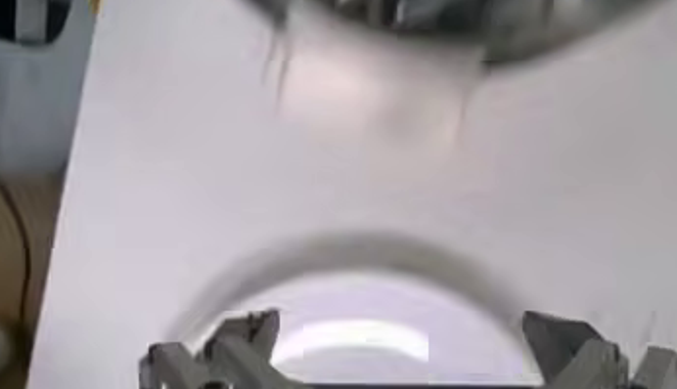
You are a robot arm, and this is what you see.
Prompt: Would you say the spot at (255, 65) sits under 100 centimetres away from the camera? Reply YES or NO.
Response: YES.

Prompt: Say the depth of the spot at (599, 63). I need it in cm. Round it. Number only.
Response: 47

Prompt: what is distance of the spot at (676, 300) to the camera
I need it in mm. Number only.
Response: 476

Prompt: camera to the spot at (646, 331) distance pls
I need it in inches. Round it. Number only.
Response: 19

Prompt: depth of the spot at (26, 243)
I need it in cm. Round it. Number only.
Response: 122

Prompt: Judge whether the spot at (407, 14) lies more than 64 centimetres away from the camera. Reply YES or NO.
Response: NO.

